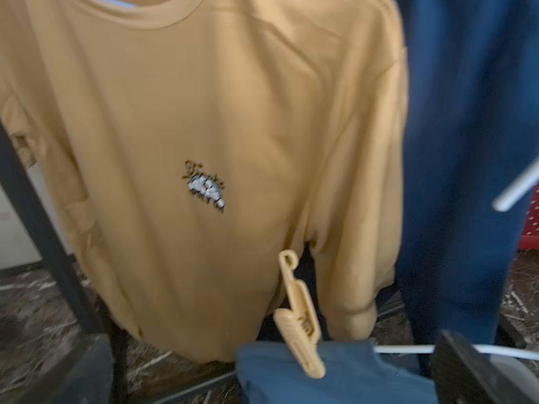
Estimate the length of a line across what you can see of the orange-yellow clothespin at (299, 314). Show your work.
Actual size ≈ 2.5 cm
Edge pixels: (275, 323), (315, 310)
Size in pixels = √((315 − 275)² + (323 − 310)²) = 42 px
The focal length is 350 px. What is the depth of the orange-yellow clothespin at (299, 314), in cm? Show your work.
Depth = focal length × actual size ÷ size in pixels = 350 × 2.5 ÷ 42 = 20.8 cm
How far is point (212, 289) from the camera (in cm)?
37.2
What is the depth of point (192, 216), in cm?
32.7
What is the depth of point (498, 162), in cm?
19.9
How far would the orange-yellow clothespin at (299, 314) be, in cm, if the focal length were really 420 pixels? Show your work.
Depth = focal length × actual size ÷ size in pixels = 420 × 2.5 ÷ 42 = 25.0 cm
